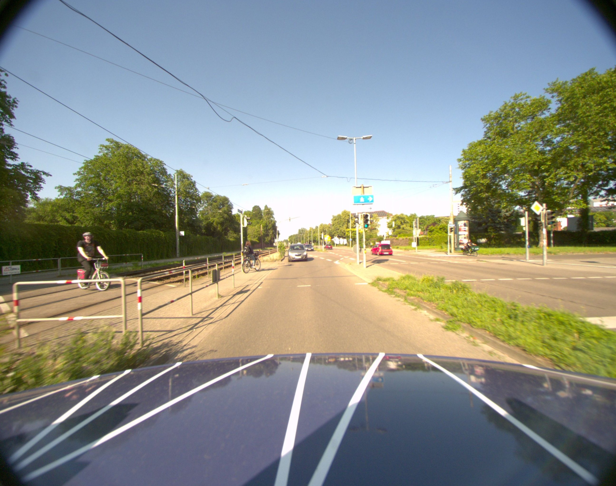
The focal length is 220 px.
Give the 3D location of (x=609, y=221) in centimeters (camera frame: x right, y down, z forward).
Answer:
(11081, -888, 7982)

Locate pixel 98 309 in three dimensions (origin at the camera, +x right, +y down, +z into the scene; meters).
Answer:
(-5.55, 1.68, 5.69)

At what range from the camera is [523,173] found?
2276 centimetres

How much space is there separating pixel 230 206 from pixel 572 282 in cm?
5417

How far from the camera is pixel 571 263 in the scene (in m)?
14.3

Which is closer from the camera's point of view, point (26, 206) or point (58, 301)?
point (58, 301)

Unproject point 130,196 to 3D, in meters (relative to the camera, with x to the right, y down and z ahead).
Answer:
(-22.54, -6.11, 27.26)

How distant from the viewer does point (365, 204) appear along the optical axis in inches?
482

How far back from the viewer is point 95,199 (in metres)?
30.2

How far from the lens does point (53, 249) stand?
13841 mm

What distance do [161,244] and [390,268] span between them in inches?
961

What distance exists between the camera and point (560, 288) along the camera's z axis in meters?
7.09

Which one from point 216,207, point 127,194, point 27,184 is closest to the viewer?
point 27,184

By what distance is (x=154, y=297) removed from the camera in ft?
22.5

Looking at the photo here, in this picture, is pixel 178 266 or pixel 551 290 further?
pixel 178 266

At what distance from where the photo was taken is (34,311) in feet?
18.4

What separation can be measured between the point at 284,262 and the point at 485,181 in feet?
87.4

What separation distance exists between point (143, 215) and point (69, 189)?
11.4 meters

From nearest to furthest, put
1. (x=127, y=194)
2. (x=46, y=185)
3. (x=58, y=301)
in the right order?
(x=58, y=301), (x=46, y=185), (x=127, y=194)

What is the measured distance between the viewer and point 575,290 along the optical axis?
22.2ft

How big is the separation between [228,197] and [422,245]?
47.1m

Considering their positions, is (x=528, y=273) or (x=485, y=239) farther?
(x=485, y=239)

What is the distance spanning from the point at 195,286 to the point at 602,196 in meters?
44.4
